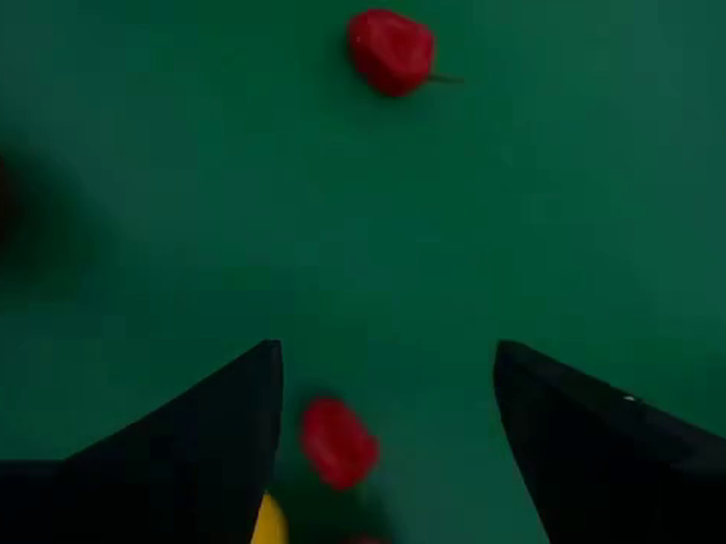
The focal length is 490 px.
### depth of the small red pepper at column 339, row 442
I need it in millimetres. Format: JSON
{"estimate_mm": 188}

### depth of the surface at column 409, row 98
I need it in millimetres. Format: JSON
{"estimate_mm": 220}

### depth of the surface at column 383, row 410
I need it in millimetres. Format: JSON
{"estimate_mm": 217}

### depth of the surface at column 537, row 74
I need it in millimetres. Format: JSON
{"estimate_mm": 233}

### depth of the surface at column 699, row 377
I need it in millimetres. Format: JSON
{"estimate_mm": 250}

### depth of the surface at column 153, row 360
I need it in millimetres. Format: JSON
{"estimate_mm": 197}

